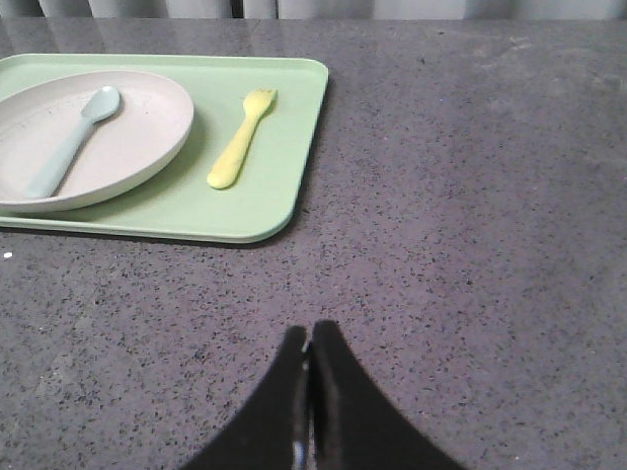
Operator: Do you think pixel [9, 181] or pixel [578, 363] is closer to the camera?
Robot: The closer one is pixel [578, 363].
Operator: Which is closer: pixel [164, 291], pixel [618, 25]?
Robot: Pixel [164, 291] is closer to the camera.
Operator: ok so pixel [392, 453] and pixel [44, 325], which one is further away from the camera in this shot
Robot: Pixel [44, 325] is deeper.
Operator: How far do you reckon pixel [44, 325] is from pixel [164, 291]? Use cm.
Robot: Estimated: 7.2 cm.
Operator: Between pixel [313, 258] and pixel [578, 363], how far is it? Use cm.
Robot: I'd say 16.2 cm.
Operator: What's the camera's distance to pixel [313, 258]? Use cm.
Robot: About 32.9 cm.
